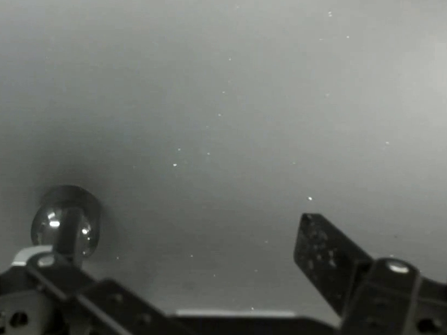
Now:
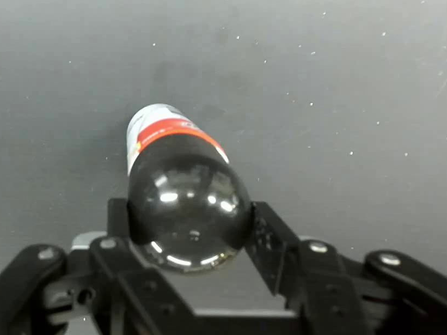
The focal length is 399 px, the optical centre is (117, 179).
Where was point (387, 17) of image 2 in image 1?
hidden
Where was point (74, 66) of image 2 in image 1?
hidden
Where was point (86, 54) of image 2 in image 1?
hidden
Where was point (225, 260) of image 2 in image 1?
moved
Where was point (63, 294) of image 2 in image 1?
on the gripper
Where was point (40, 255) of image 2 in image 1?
on the gripper
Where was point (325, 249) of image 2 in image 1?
on the gripper
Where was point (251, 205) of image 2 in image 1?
on the gripper
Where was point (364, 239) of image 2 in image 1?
out of view
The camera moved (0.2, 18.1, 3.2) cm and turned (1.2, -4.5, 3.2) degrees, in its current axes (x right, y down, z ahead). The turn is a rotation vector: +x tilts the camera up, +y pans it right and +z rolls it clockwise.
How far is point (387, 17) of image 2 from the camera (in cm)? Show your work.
In image 1: hidden, so can't triangulate
Depth ≈ 30.6 cm
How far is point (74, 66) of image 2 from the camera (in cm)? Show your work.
In image 1: hidden, so can't triangulate
Depth ≈ 32.0 cm
